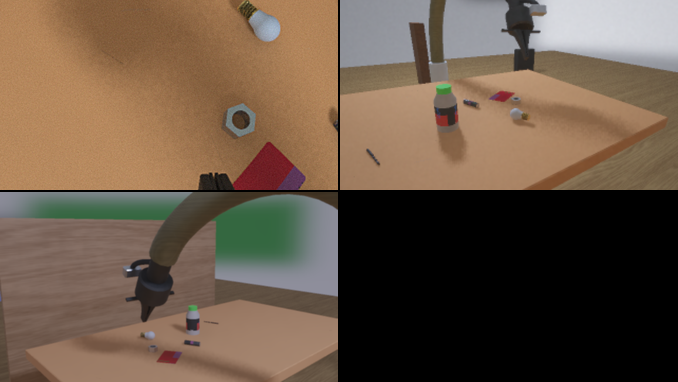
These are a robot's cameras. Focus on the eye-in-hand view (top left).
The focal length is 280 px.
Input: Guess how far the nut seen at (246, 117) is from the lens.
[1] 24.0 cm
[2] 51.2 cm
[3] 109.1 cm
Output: 1
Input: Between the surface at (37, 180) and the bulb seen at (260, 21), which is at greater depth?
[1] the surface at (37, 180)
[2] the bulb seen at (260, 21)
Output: 2
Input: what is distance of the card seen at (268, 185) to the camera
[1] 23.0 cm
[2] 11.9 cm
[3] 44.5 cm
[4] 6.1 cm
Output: 1
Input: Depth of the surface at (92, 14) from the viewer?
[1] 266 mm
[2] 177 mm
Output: 1
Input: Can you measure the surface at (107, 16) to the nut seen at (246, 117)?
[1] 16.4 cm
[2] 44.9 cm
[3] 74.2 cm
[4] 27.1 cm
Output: 1
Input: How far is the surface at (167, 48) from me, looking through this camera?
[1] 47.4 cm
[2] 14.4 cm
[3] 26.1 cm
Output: 3
